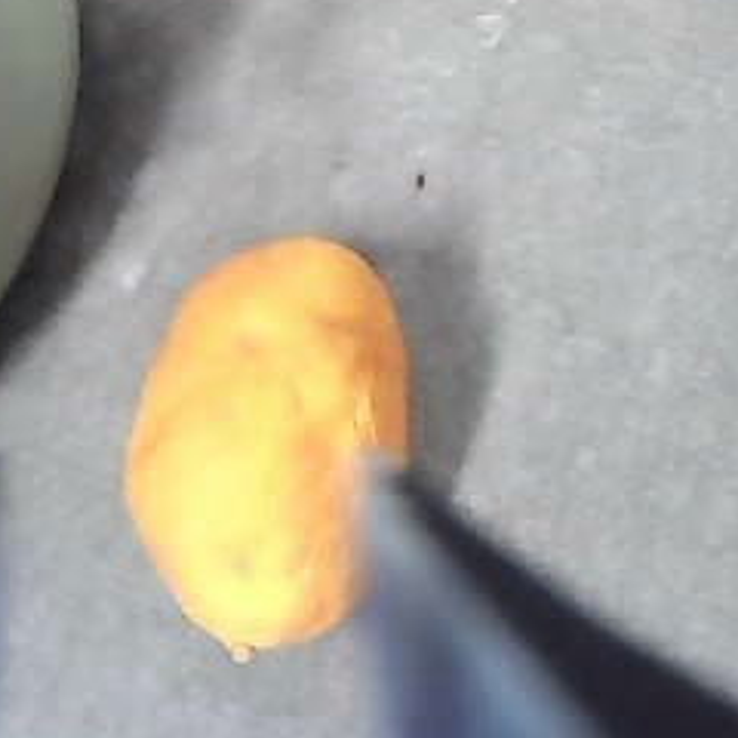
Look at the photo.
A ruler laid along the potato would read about 9 centimeters.
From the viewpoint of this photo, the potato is 29 centimeters away.
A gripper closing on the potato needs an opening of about 5 centimeters.
